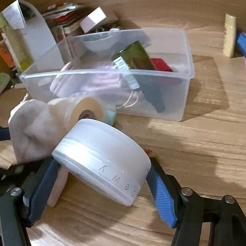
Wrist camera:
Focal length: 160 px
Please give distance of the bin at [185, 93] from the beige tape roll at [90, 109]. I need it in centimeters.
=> 10.7
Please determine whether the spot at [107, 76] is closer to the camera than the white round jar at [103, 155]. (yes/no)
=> No.
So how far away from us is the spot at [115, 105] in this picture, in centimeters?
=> 21.9
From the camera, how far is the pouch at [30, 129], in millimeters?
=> 130
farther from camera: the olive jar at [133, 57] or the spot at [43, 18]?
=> spot at [43, 18]
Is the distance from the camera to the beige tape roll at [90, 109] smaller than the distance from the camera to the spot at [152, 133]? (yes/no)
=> Yes.
